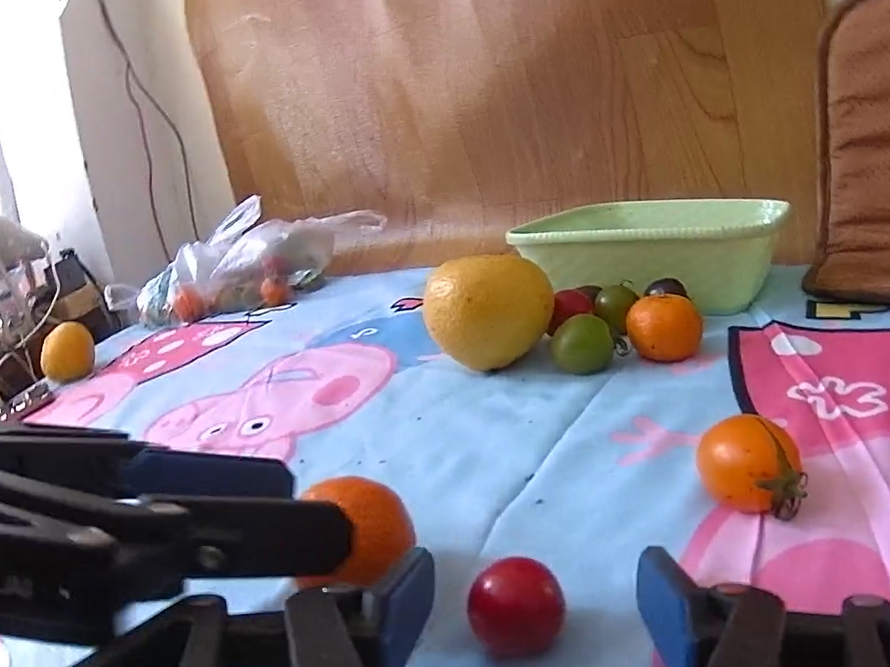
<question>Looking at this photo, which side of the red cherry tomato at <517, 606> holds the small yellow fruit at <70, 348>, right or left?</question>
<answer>Left</answer>
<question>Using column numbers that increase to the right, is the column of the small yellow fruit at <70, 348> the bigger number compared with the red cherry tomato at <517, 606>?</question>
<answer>No</answer>
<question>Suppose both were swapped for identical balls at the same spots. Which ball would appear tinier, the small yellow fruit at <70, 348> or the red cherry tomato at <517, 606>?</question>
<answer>The small yellow fruit</answer>
